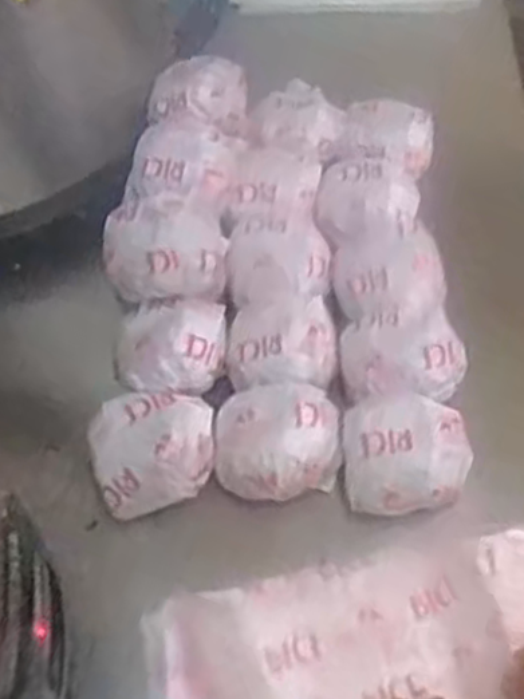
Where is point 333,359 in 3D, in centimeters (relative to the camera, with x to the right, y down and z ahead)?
(4.9, 0.6, 66.6)

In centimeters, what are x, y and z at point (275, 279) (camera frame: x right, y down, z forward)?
(1.0, -5.2, 70.9)

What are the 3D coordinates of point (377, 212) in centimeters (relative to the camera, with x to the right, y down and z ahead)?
(8.8, -10.6, 73.1)

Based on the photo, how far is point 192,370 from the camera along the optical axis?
2.214 ft

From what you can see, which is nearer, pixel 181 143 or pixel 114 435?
pixel 114 435

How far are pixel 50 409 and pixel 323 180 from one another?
29.1 centimetres

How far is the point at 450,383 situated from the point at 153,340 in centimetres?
20.6

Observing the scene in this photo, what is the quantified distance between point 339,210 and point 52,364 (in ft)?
0.897

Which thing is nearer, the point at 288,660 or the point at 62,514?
the point at 288,660

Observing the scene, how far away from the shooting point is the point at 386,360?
65.4 centimetres

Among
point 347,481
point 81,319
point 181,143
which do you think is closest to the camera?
point 347,481

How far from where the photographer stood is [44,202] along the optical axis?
0.798m

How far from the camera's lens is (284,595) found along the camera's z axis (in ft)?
2.035

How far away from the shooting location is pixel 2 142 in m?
0.762

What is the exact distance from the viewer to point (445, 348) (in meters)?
0.653

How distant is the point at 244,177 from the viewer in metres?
0.754

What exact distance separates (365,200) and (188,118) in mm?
150

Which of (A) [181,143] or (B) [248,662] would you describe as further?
(A) [181,143]

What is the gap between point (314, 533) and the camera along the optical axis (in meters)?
0.640

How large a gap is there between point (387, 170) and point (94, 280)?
26.5 cm

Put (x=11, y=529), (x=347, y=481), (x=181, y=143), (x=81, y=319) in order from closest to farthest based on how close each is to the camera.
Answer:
1. (x=11, y=529)
2. (x=347, y=481)
3. (x=181, y=143)
4. (x=81, y=319)

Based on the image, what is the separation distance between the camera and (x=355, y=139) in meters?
0.783

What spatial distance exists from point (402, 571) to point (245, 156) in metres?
0.342
